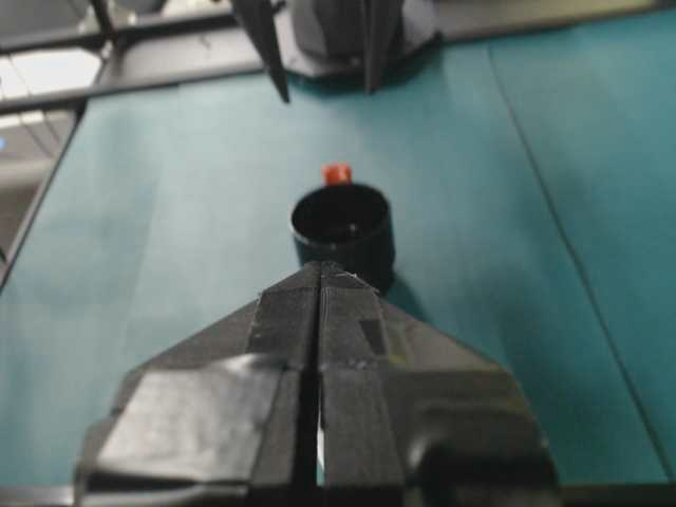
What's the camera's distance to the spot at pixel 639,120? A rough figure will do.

About 0.61 meters.

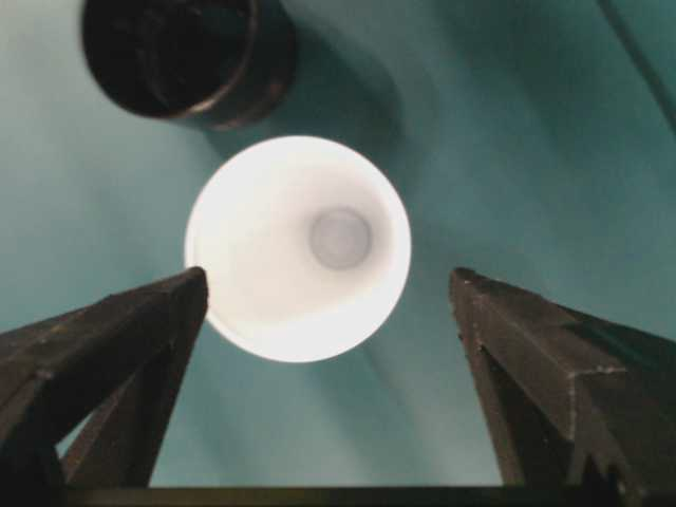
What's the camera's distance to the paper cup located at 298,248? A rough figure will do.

About 0.29 meters.

